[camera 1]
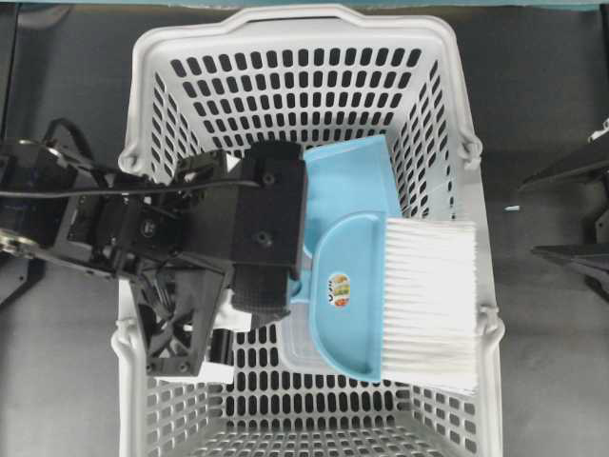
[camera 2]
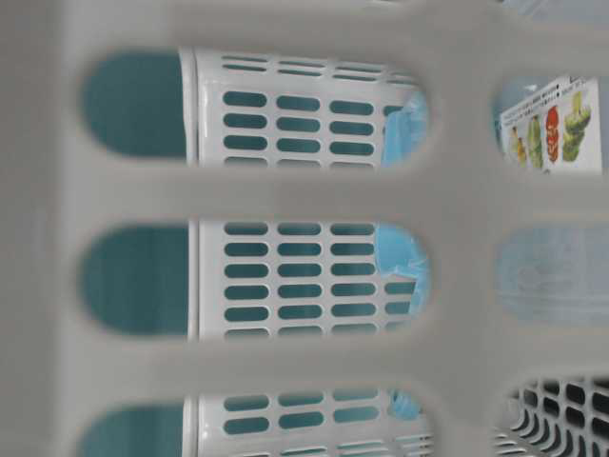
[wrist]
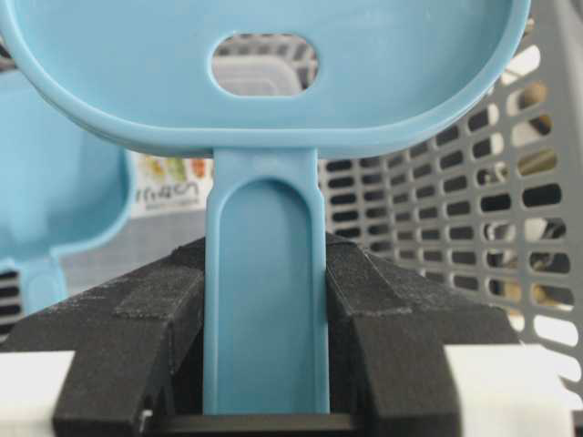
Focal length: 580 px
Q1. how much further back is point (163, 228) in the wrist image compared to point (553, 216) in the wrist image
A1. Point (163, 228) in the wrist image sits 0.110 metres further back.

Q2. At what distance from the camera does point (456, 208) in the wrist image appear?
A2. It's 0.416 metres away.

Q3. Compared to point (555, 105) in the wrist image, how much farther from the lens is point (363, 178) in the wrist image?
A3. Depth difference is 0.215 metres.

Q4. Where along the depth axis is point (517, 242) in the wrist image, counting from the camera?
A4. Approximately 0.313 metres.

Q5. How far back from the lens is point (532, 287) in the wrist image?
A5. The depth is 0.306 metres.

